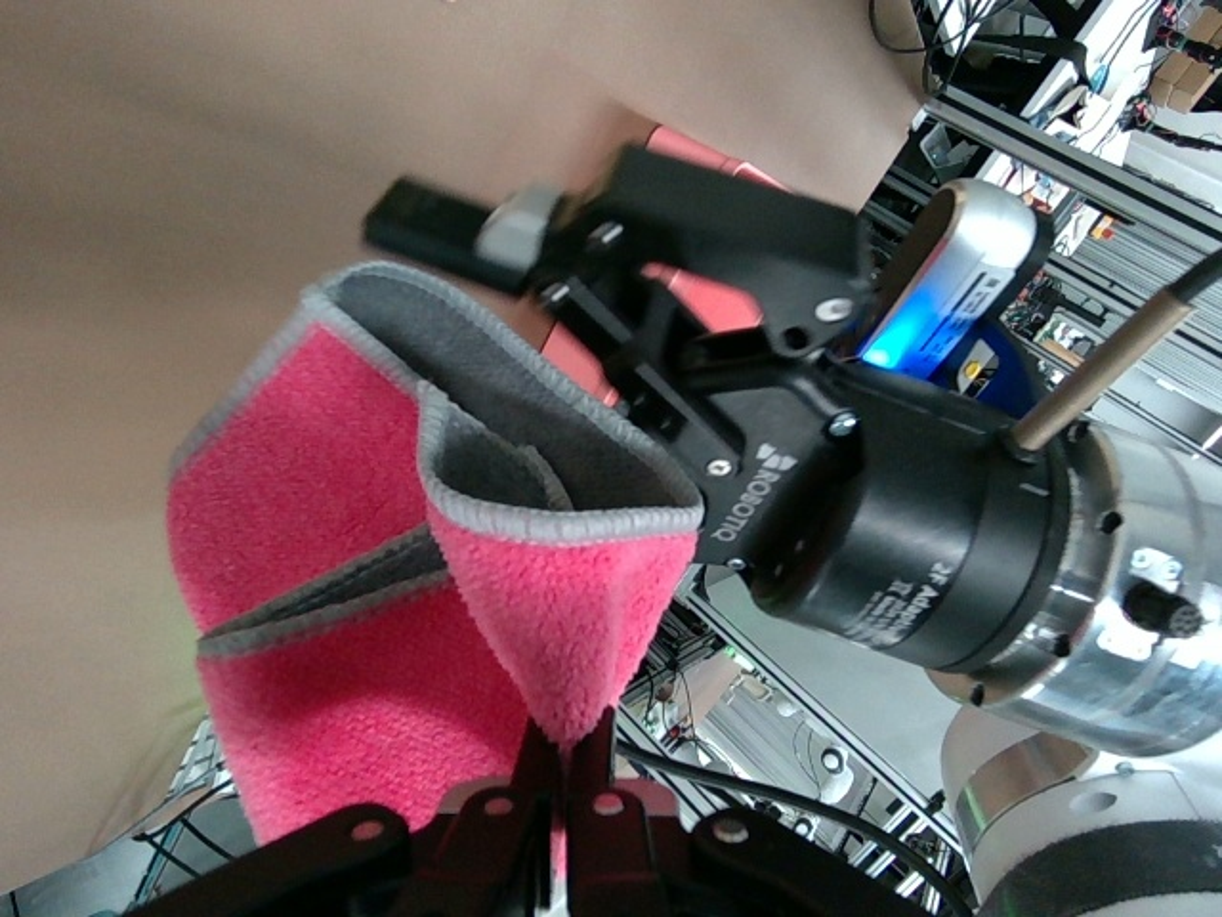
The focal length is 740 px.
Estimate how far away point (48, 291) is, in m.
0.407
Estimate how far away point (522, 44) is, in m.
0.530
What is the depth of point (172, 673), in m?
0.689
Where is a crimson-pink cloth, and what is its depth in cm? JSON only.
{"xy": [379, 476], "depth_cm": 17.6}
